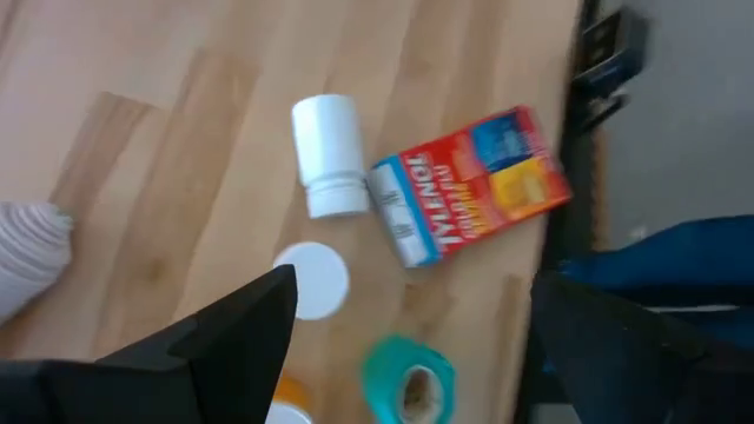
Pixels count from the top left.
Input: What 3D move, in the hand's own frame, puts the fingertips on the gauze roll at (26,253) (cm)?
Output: The TCP reaches the gauze roll at (26,253) after a tool-frame translation of 18 centimeters to the left, 2 centimeters down and 6 centimeters forward.
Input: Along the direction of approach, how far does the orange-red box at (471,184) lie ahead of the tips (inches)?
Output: The orange-red box at (471,184) lies ahead of the gripper tips, along the gripper axis, by 6 inches.
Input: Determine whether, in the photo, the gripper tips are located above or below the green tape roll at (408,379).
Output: The gripper tips appear above the green tape roll at (408,379) in the photo.
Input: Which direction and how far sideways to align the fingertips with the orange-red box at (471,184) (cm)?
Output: Measured sideways from the fingers, the position of the orange-red box at (471,184) is 5 centimeters to the right.
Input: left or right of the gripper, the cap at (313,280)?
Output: Measured against the claw, the cap at (313,280) lies left.
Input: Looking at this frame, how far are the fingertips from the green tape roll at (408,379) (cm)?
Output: Right now, the green tape roll at (408,379) is 11 centimeters from the gripper tips.
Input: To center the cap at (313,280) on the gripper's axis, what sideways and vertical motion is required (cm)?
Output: To center the cap at (313,280) on the tool axis, the gripper moves 4 centimeters to the left and 3 centimeters down.
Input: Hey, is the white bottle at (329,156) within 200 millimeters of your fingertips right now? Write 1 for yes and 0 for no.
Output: 1
